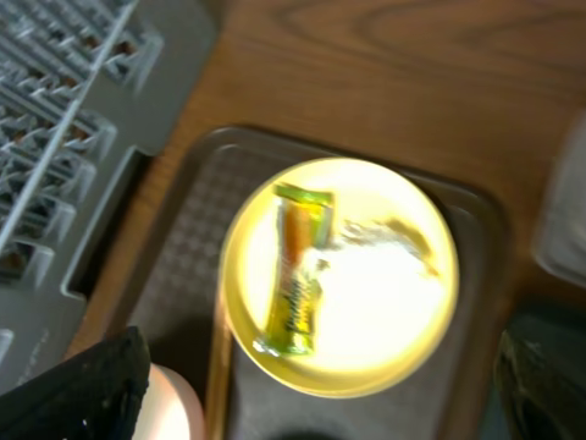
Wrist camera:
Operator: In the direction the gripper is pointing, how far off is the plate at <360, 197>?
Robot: Estimated 9.2 inches.
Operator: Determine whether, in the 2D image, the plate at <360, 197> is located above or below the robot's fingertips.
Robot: In the 2D image, the plate at <360, 197> is above the robot's fingertips.
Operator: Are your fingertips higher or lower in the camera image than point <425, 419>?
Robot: The fingertips are higher in the camera image.
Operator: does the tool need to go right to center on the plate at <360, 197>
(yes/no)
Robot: yes
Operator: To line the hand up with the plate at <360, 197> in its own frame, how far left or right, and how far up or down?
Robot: Move 1.3 inches right and 1.9 inches down.
